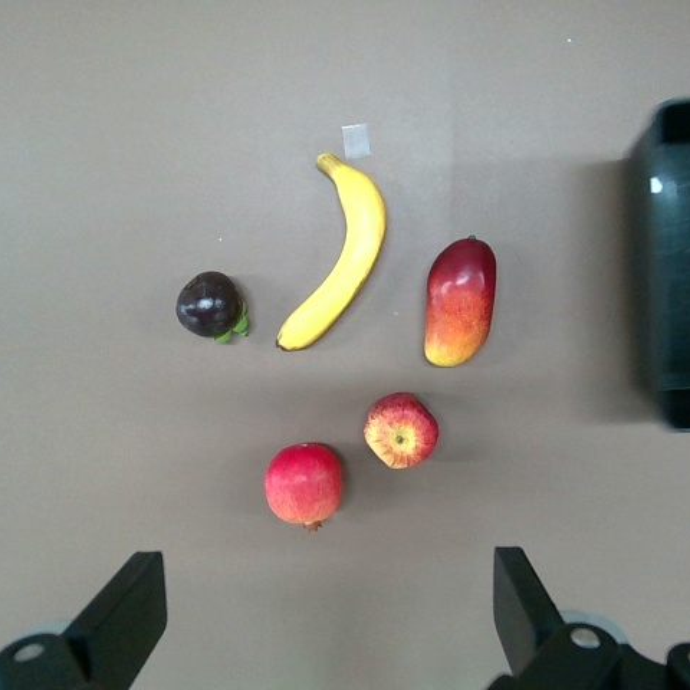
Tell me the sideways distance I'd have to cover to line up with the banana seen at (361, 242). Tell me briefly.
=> Just about 0.4 centimetres to the right.
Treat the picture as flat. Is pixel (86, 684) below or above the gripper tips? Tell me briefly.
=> Pixel (86, 684) appears below the gripper tips in the picture.
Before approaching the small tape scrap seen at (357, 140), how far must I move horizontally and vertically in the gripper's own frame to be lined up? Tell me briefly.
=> Move 0.1 centimetres to the left and 22.9 centimetres up.
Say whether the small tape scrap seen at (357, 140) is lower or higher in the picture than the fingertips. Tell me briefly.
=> In the picture, the small tape scrap seen at (357, 140) appears higher than the fingertips.
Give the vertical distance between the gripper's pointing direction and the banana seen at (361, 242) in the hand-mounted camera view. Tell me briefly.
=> About 13.1 centimetres up.
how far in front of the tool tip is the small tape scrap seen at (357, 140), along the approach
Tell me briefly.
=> About 38.3 centimetres, forward only.
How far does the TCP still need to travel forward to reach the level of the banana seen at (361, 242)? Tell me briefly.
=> The banana seen at (361, 242): 35.7 centimetres.
